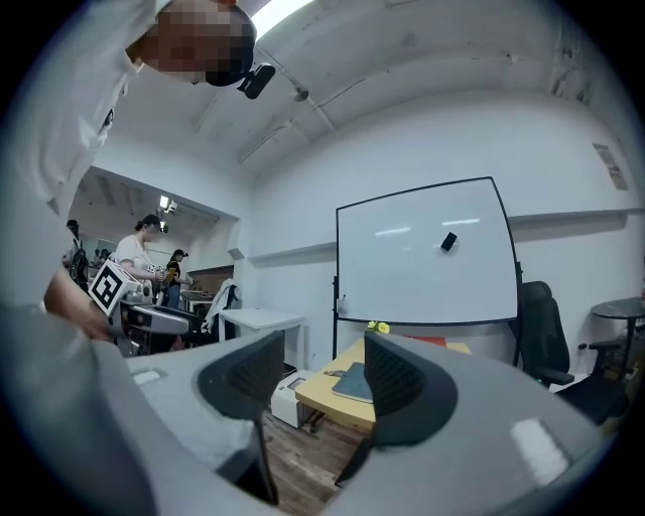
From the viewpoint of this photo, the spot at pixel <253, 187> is 8.6 feet away.
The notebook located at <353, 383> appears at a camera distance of 1.4 feet.
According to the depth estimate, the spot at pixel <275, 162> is 8.0 feet from the camera.
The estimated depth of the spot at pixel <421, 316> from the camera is 2.6 feet.
